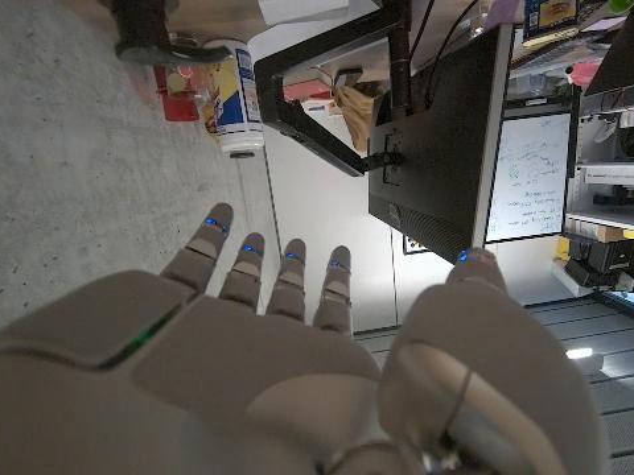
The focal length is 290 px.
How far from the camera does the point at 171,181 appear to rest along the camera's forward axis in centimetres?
77.9

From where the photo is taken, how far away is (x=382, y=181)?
2.724 feet

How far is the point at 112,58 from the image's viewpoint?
0.62 metres

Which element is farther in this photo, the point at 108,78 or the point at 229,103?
the point at 229,103

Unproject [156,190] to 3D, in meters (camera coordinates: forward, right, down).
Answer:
(0.712, -0.362, -0.099)

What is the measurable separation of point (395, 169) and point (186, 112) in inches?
20.30

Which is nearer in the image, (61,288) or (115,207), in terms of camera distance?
(61,288)

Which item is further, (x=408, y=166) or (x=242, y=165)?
(x=242, y=165)

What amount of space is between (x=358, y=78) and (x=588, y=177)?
1947 mm

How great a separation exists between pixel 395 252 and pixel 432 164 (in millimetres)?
1725

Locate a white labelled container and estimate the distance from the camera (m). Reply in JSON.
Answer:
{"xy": [234, 98], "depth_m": 0.688}

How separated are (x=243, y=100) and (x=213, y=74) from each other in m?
0.08

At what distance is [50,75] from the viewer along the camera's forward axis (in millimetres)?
469

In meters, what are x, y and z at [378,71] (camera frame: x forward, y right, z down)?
(1.007, 0.217, -0.529)

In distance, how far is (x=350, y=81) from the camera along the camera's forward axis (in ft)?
3.47

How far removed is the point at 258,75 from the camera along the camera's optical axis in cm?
51.5

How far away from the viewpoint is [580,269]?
1.95m

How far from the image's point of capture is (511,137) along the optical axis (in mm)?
1818
